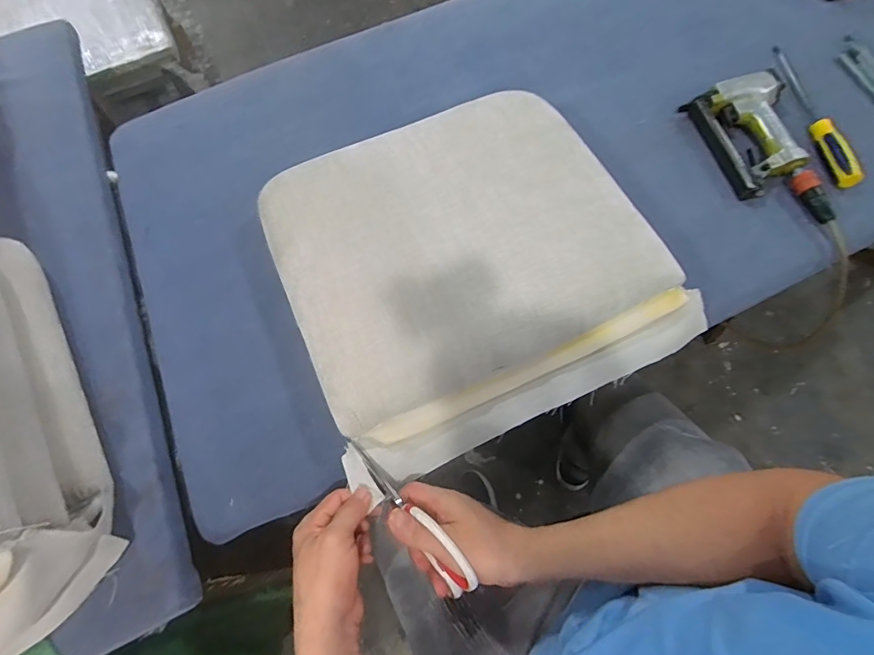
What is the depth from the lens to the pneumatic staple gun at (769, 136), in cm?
63.1
